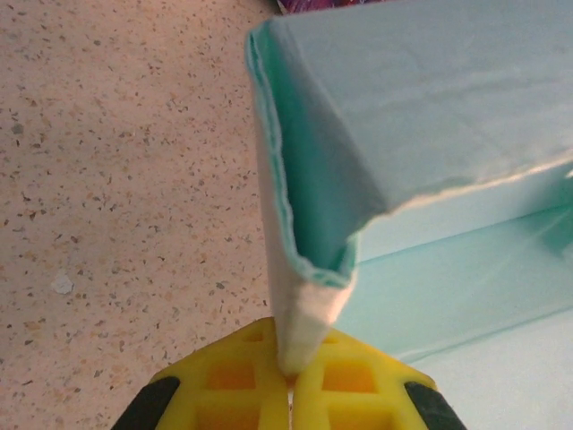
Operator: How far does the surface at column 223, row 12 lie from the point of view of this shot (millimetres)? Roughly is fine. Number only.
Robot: 235
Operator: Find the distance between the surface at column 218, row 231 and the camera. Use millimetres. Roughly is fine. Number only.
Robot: 195
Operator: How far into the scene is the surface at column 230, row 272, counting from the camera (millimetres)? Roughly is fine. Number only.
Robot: 194
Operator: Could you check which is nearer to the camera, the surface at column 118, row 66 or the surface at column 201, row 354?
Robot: surface at column 201, row 354
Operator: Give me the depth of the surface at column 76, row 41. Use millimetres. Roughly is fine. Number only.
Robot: 175
